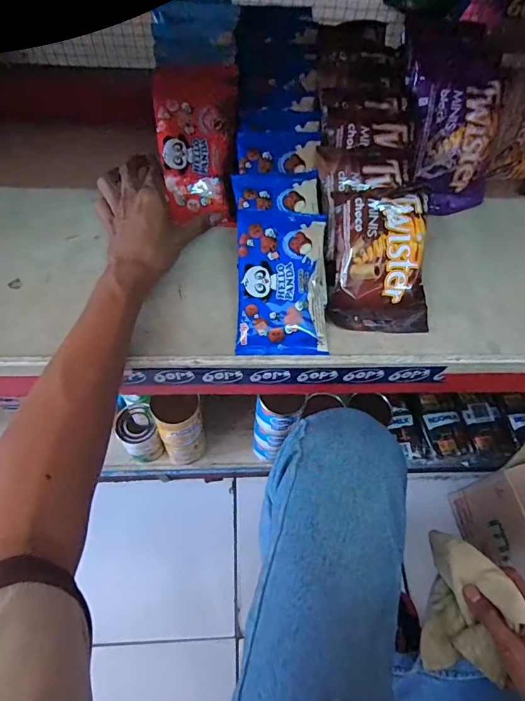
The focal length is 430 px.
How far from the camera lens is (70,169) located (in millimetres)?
558

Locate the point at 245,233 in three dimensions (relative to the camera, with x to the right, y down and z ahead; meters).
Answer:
(-0.017, -0.116, 0.426)

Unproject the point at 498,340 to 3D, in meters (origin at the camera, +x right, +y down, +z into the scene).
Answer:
(0.246, -0.010, 0.444)

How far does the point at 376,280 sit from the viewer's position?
432 mm

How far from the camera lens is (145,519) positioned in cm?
133.4

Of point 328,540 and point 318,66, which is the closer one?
point 328,540

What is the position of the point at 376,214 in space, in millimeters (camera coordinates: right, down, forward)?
(114, -137, 429)

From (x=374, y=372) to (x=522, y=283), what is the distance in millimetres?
213

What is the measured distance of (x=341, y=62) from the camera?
497mm

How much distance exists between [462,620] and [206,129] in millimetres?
604

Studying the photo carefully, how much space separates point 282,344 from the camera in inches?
16.43

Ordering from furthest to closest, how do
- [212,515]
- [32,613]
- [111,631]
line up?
[212,515]
[111,631]
[32,613]

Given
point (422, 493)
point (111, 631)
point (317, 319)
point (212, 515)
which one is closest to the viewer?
point (317, 319)

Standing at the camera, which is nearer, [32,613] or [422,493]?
[32,613]

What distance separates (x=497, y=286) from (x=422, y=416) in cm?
35.3

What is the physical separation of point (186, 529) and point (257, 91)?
4.243ft

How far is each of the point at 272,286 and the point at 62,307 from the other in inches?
8.33

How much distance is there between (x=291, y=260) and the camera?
0.424m

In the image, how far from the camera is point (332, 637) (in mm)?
310

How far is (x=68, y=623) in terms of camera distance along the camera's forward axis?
213 millimetres

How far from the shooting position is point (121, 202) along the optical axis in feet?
1.448

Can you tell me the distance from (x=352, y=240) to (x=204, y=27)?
0.295 metres
